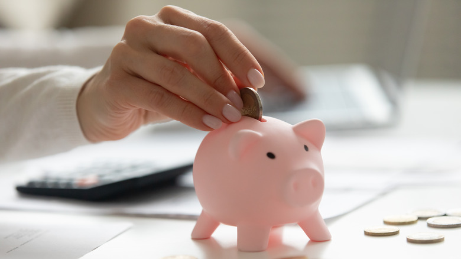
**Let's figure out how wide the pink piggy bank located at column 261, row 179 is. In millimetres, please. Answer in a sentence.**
A gripper closing on the pink piggy bank located at column 261, row 179 needs an opening of about 80 millimetres.

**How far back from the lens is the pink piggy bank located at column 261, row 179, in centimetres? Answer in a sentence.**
The depth of the pink piggy bank located at column 261, row 179 is 44.2 centimetres.

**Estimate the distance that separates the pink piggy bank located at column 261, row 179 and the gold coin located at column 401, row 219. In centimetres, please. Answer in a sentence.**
The direct distance between the pink piggy bank located at column 261, row 179 and the gold coin located at column 401, row 219 works out to 11.5 centimetres.

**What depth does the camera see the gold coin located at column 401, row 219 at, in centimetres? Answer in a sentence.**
The z-distance from the camera to the gold coin located at column 401, row 219 is 49.3 centimetres.

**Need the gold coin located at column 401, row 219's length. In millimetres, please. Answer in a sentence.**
The estimate for the length of the gold coin located at column 401, row 219 is 24 millimetres.

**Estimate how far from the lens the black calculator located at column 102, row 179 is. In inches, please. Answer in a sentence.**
The distance from the camera to the black calculator located at column 102, row 179 is 24.1 inches.

